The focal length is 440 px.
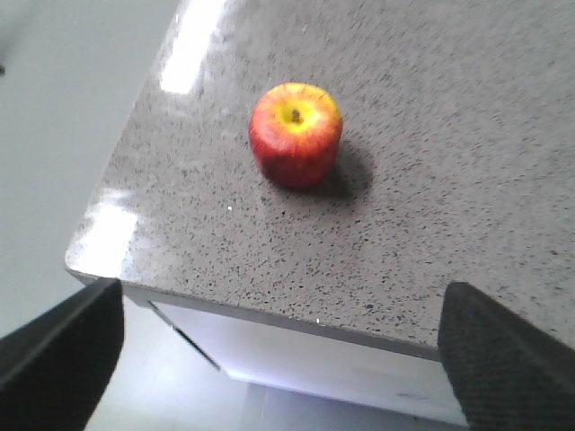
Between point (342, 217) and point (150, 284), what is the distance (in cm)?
14.6

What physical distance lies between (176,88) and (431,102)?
0.226 metres

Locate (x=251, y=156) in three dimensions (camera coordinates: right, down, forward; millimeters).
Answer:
(-31, -34, 361)

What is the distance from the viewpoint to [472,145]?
37.0cm

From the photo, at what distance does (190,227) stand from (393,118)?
193 mm

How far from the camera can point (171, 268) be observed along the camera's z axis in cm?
31.5

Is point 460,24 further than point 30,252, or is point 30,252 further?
point 30,252

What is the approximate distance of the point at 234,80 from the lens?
0.405 m

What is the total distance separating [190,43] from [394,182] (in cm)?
23.5

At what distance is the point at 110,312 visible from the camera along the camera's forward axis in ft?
0.346

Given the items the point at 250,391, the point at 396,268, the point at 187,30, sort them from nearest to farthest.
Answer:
the point at 396,268 → the point at 187,30 → the point at 250,391

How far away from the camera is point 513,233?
331 mm

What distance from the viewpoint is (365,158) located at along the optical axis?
1.185 ft

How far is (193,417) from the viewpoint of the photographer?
984 millimetres

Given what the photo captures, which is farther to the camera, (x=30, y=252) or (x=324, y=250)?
(x=30, y=252)

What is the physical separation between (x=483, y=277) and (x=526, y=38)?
259 millimetres

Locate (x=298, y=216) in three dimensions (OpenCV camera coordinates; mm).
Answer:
(7, 14, 334)

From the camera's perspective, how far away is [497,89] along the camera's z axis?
0.402 metres

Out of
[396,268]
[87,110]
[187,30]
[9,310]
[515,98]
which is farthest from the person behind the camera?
[87,110]

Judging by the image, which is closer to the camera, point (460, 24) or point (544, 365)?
point (544, 365)

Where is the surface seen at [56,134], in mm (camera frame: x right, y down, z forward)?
(-737, -201, 1413)

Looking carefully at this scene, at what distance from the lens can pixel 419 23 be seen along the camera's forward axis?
44.5 centimetres

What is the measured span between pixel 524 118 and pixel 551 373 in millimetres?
364
